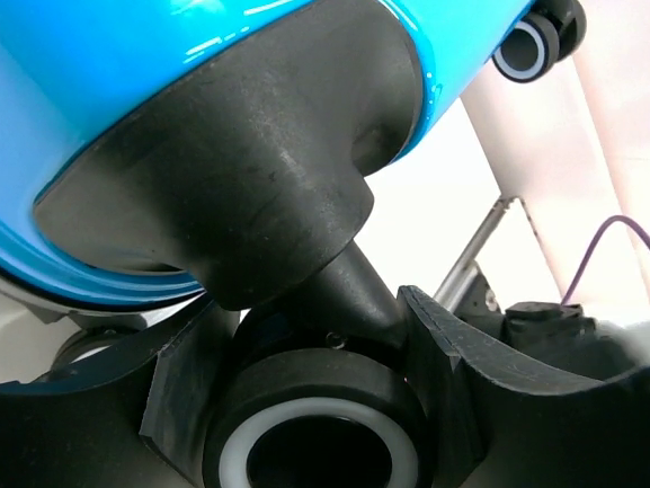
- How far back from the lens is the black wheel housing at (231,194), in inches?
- around 3.2 in
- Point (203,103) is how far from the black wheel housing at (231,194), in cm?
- around 1.7 cm
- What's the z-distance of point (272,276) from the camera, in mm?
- around 91 mm
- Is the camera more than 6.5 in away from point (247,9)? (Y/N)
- N
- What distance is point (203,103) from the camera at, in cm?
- around 7.4 cm
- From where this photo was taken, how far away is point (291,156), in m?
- around 0.083 m
